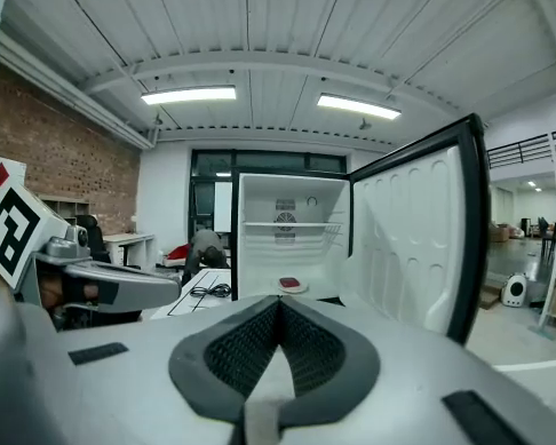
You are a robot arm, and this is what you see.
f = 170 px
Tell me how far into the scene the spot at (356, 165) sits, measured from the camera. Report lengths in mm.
3635

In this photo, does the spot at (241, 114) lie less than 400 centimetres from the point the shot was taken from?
Yes.

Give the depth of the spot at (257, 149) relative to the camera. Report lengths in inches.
145

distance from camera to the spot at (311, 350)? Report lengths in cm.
8

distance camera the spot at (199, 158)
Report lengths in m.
3.52

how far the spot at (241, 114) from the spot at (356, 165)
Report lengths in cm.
269

